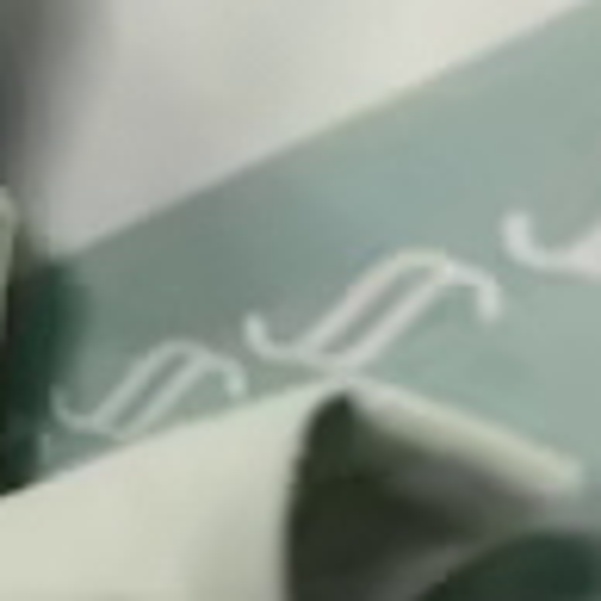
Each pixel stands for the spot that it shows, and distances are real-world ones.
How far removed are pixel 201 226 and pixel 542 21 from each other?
0.153 feet

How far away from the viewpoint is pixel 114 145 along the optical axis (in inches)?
6.61

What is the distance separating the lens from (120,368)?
17.4 cm

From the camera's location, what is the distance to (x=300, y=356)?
6.19 inches

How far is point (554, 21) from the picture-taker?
0.436ft

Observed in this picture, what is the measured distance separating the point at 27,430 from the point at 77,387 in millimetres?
12

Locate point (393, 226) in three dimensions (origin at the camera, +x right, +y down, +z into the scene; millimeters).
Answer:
(9, -7, 147)

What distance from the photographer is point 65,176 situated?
17.3 centimetres

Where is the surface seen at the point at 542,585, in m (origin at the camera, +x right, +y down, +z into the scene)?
(0.024, 0.029, 0.144)

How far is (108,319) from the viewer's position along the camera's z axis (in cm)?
17.4

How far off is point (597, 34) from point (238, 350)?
5.4 centimetres

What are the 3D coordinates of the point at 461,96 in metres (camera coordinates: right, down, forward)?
(0.015, -0.019, 0.140)

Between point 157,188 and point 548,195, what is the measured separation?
0.049 metres

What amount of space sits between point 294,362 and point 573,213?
37 mm

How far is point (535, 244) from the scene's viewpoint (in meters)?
0.137

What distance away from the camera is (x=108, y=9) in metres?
0.163

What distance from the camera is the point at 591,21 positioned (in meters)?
0.131

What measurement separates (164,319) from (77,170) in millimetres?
21
